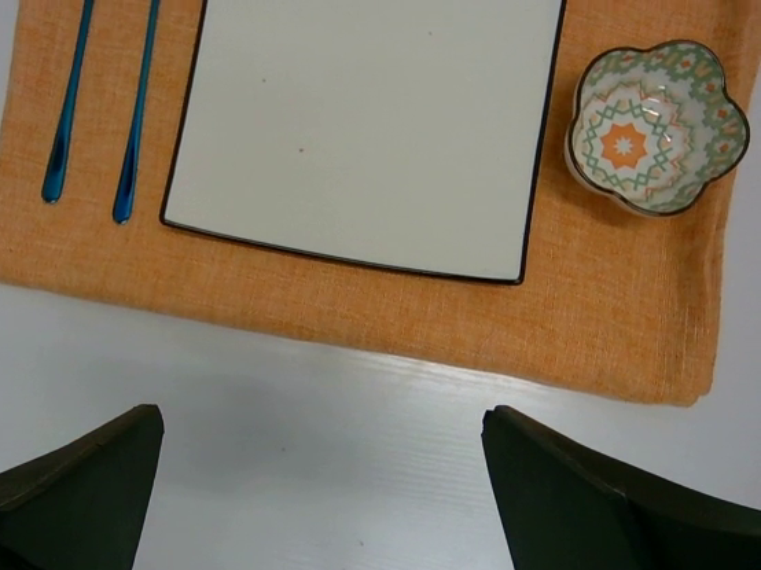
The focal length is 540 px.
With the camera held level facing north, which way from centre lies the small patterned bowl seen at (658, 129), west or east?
East
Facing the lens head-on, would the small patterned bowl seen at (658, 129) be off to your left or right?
Left
